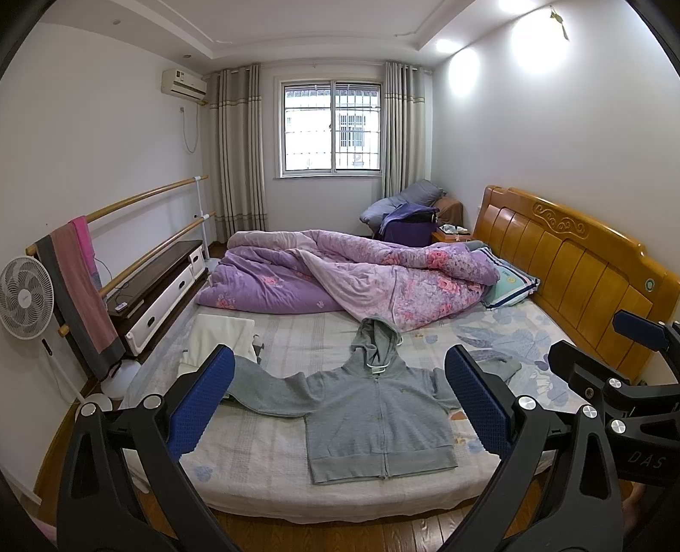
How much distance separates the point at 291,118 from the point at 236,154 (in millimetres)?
919

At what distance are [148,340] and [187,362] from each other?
1.270m

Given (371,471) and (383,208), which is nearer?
(371,471)

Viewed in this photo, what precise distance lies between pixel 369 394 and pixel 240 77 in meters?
3.800

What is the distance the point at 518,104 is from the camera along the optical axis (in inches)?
50.71

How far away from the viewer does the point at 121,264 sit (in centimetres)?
170.1

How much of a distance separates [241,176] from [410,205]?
2.291 meters

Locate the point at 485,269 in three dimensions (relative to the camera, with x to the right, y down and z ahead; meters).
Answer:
(0.748, -0.032, 1.199)

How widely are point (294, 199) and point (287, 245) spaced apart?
1938 mm

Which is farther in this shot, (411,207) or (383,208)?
(383,208)

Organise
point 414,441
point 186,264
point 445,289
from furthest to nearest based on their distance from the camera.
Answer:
point 186,264 > point 445,289 > point 414,441

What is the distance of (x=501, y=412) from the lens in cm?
6.9

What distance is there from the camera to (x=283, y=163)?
3.351 m

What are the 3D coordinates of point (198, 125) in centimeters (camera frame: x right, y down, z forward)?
(-198.7, -209.6, 281.8)

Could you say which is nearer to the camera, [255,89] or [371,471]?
[371,471]

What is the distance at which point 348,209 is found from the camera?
11.474 ft

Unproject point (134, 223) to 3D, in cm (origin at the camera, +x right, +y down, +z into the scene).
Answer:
(-192.2, -47.8, 185.0)

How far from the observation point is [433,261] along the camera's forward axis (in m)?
1.296

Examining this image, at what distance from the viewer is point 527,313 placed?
116.3 centimetres

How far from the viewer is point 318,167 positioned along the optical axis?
11.343 ft

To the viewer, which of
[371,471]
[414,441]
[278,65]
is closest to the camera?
[371,471]

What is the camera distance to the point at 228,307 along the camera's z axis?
1.274 metres

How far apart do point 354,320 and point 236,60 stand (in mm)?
3423
